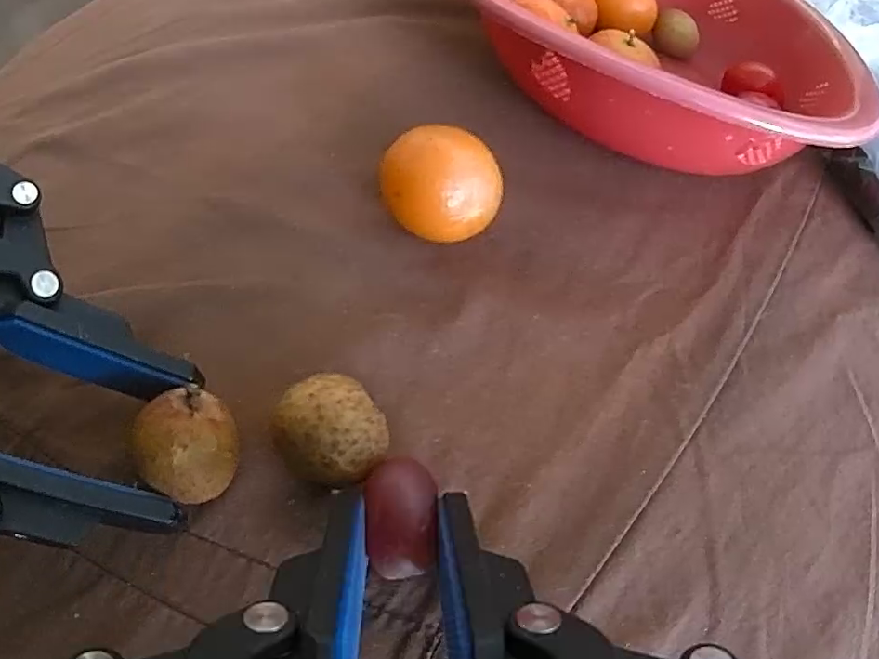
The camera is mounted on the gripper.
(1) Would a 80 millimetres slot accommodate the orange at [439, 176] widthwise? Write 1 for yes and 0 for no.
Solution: 1
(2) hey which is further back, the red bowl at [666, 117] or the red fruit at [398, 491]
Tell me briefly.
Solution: The red bowl is further.
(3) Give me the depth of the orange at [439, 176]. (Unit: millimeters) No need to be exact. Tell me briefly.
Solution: It's about 150 millimetres away.
